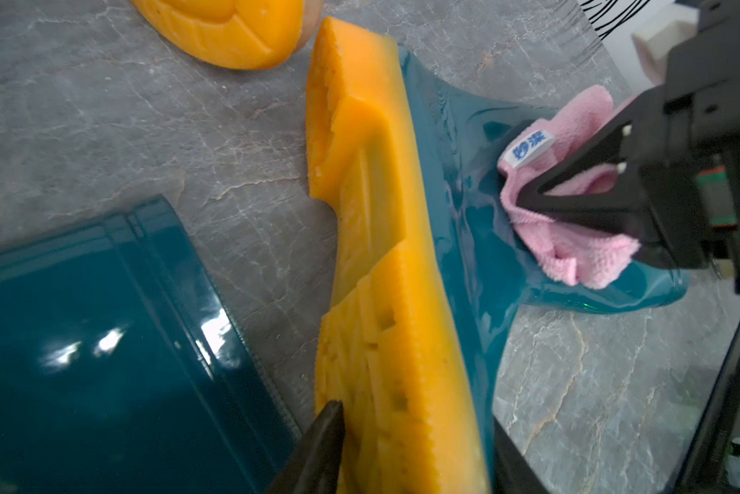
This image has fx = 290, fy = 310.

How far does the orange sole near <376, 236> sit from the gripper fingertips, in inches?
2.1 in
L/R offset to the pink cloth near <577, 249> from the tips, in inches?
Right by 3.4 in
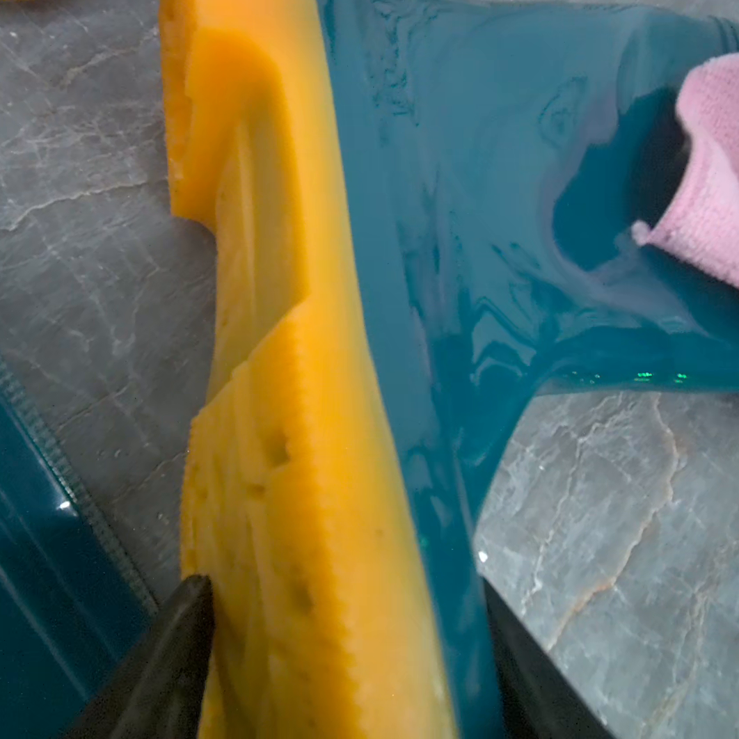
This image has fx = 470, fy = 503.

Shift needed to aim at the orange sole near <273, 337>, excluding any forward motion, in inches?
Left by 0.4 in, up by 2.1 in
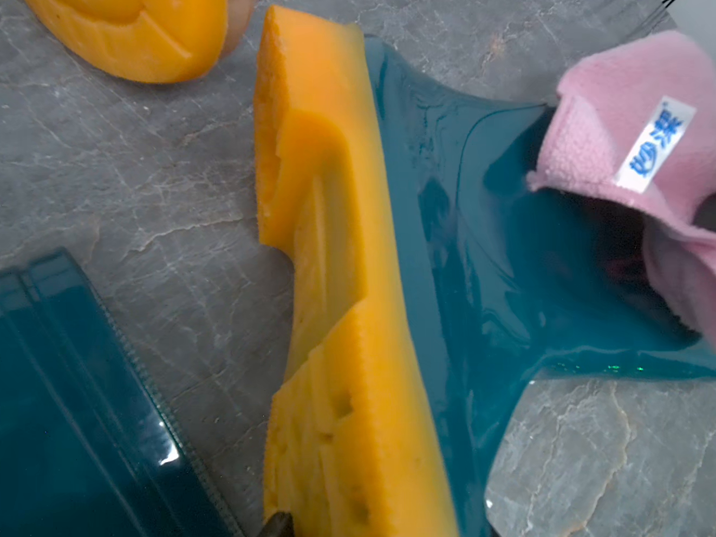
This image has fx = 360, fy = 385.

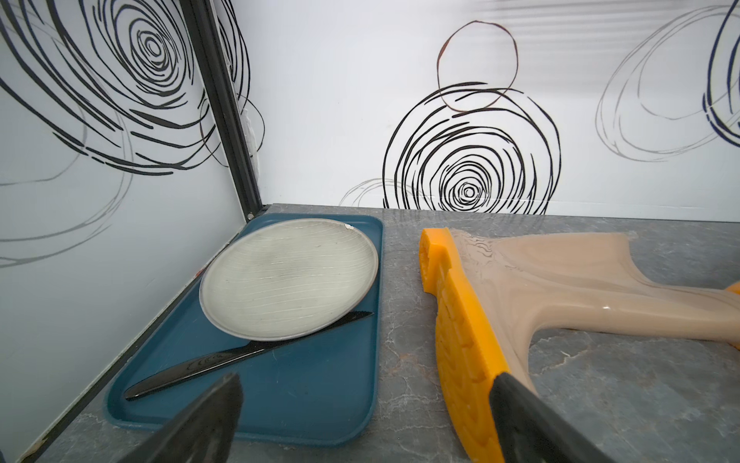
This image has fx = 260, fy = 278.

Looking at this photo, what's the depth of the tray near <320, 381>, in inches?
8.8 in
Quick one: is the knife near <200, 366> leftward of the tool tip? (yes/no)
Yes
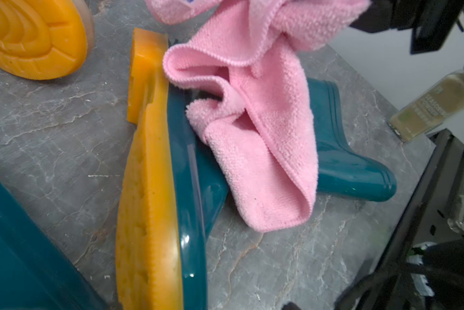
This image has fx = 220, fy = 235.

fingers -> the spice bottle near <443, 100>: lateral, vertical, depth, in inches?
Right by 12.3 in, up by 1.9 in, forward by 9.4 in
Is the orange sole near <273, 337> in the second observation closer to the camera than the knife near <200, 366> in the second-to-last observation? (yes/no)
Yes
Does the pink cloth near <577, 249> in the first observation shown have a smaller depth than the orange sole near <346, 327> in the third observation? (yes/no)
No
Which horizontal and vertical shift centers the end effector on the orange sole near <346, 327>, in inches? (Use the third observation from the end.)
Left by 0.3 in, up by 2.1 in
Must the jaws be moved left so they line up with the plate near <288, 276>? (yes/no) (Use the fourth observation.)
Yes
